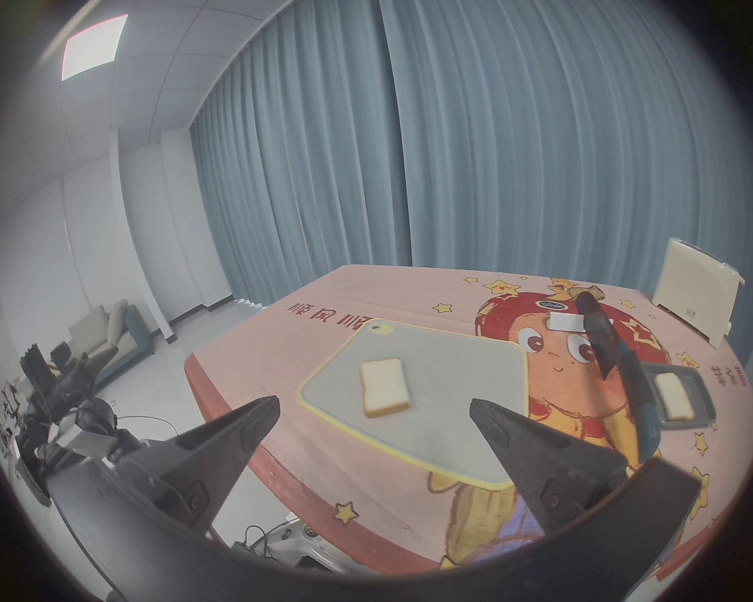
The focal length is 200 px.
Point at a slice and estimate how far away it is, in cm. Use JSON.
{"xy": [385, 392], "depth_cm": 21.0}
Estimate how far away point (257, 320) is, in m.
0.445
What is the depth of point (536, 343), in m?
0.245
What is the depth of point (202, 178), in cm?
201.8
